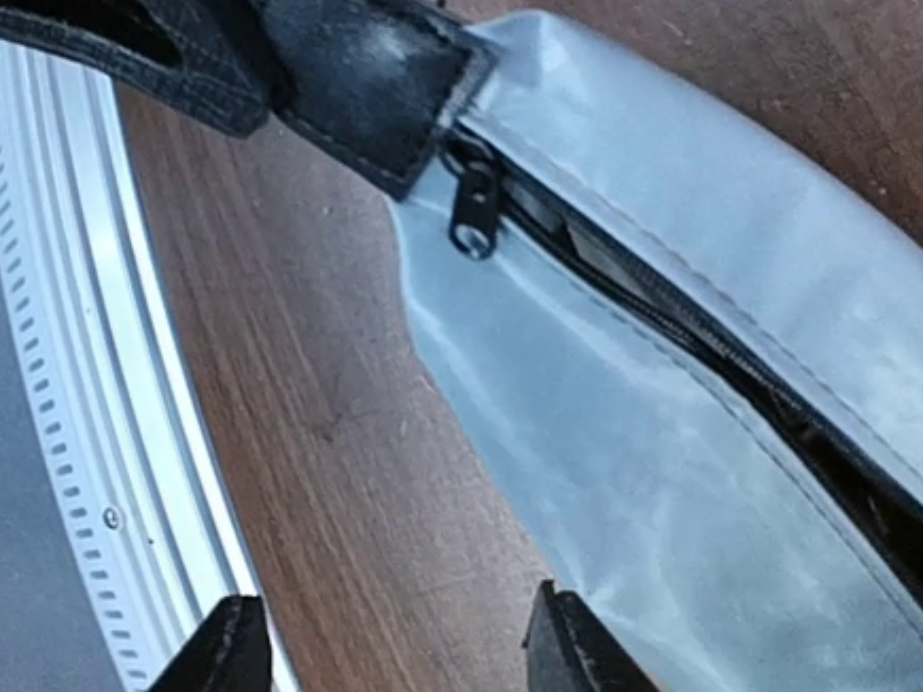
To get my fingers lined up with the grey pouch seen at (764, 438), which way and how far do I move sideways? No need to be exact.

right 5 cm

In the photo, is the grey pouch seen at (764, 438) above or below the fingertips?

above

